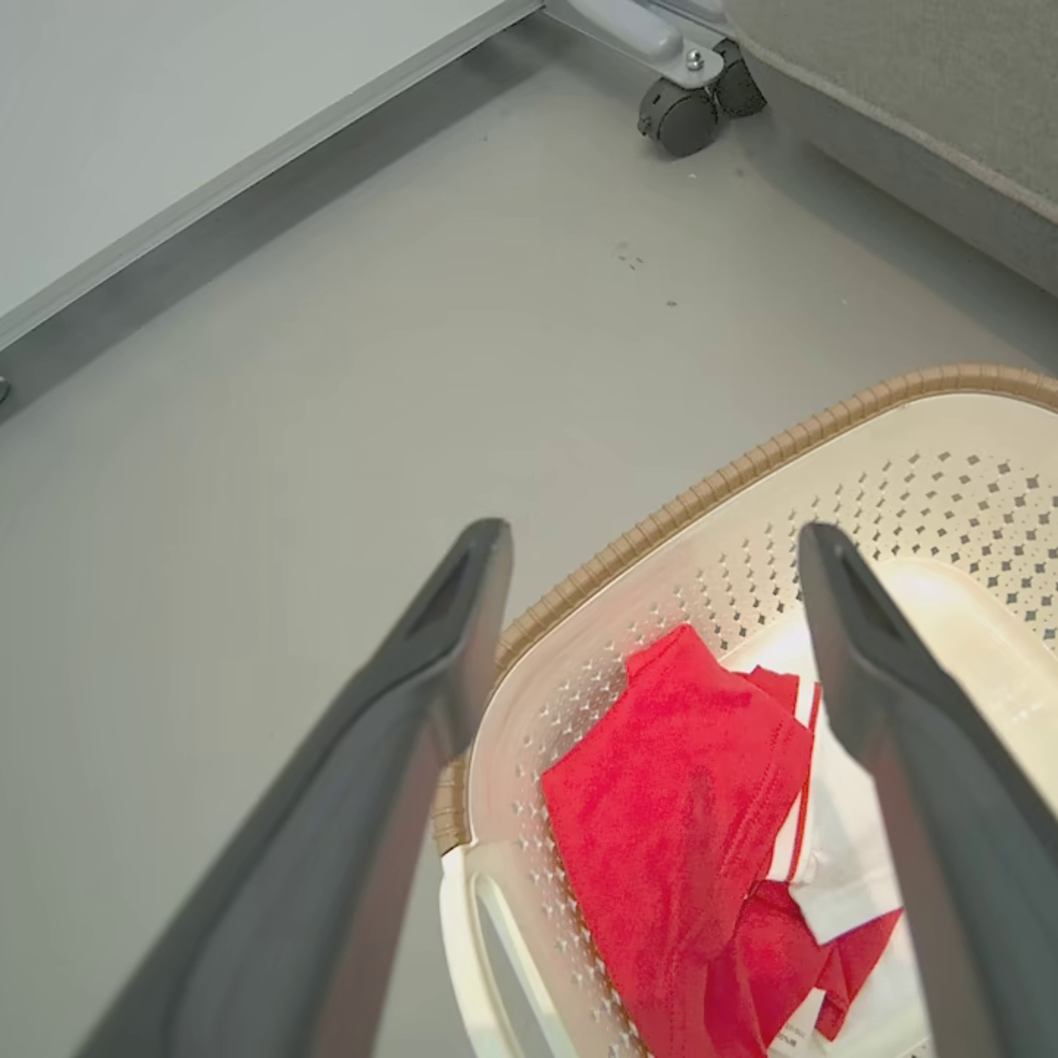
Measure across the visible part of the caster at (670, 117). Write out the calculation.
Real size ≈ 6.8 cm
Edges: (639, 108), (715, 131)
Size in the image = √((715 − 639)² + (131 − 108)²) = 79 px
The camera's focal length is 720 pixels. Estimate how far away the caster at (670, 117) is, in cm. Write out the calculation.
Distance from the camera = focal length × real size / size in the image = 720 × 6.8 / 79 = 62.0 cm
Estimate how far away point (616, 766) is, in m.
0.321
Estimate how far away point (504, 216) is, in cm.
63.2
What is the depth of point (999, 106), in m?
0.354
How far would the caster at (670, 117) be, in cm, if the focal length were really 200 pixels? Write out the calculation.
Distance from the camera = focal length × real size / size in the image = 200 × 6.8 / 79 = 17.2 cm
